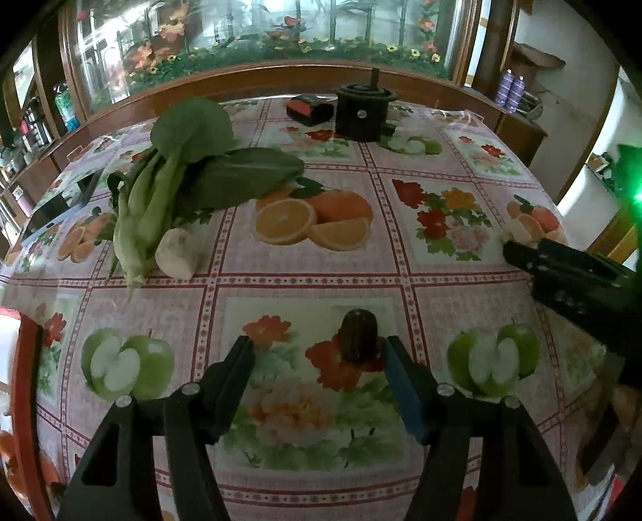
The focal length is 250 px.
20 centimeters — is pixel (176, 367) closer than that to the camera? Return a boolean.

True

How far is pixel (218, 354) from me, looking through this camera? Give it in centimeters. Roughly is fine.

Around 12 centimeters.

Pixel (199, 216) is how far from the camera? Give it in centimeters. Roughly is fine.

That's 17 centimeters.

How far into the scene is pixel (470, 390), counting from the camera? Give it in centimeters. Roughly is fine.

Roughly 11 centimeters from the viewpoint.

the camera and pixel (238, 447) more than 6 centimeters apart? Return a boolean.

True

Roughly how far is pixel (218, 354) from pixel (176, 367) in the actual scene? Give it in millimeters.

Straight line: 27 millimeters.

